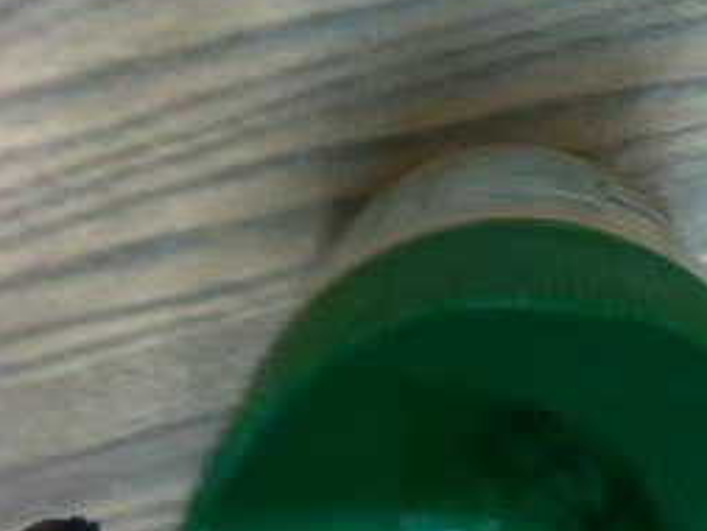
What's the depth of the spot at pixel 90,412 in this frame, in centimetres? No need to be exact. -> 18 cm
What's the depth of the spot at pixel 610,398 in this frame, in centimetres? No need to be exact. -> 7 cm
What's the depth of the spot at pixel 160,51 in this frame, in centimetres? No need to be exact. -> 16 cm
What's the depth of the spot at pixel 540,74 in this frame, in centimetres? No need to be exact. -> 15 cm
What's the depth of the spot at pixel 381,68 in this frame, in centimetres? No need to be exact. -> 16 cm
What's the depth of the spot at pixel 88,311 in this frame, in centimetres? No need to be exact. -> 18 cm
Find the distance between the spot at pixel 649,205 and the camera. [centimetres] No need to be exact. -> 15 cm
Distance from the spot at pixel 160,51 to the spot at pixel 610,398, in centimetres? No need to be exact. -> 11 cm
